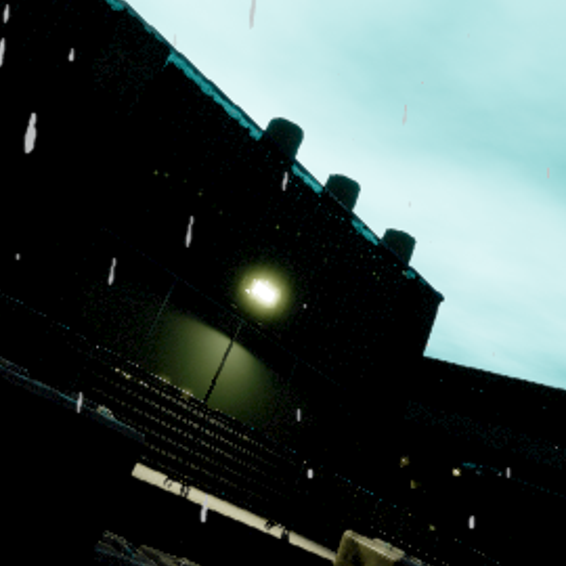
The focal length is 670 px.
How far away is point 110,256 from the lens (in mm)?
9295

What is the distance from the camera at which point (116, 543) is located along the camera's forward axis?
7106 mm

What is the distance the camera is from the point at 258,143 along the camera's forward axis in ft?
35.2

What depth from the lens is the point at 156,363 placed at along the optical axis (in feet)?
33.1

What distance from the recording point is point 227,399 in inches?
438

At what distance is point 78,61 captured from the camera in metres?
8.36

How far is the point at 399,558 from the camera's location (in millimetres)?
9823
